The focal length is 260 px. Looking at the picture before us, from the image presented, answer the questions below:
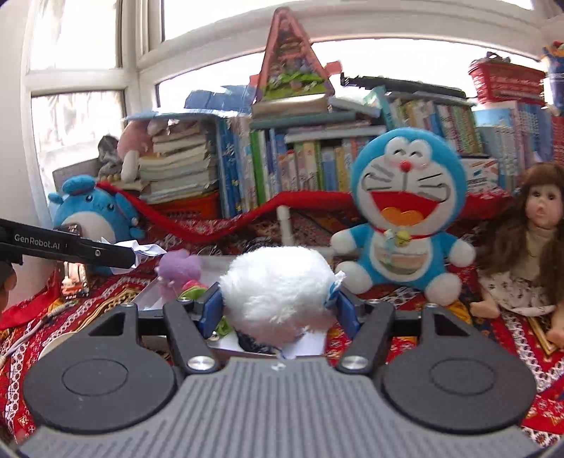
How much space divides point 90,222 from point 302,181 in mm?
484

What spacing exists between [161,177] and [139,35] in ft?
2.027

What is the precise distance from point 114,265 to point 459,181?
0.387 m

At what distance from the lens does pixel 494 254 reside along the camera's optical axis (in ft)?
0.973

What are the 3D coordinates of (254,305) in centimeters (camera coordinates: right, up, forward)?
(-1.1, -3.8, 11.8)

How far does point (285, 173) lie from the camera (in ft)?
1.792

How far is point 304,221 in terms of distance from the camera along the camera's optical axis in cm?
55.0

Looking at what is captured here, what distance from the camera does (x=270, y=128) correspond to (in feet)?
1.693

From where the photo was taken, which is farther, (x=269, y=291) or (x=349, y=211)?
(x=349, y=211)

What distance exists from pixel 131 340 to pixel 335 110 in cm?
52.5

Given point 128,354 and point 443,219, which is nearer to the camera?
point 128,354

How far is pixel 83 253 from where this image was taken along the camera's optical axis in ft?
0.482

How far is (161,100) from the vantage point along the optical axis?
0.791 metres

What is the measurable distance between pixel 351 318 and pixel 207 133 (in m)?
0.528

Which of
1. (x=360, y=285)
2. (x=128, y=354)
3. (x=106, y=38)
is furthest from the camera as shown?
(x=106, y=38)

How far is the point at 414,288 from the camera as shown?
36.2cm

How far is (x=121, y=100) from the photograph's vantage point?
2.365 ft

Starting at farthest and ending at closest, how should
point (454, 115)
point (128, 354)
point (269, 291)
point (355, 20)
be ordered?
point (355, 20) > point (454, 115) > point (269, 291) > point (128, 354)

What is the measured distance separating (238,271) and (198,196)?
444 mm

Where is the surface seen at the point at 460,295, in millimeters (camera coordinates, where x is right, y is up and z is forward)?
(282, -111, 325)

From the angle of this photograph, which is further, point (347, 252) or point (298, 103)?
point (298, 103)

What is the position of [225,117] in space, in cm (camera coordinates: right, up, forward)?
(-10.9, 21.9, 50.0)

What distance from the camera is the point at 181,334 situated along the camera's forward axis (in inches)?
2.73
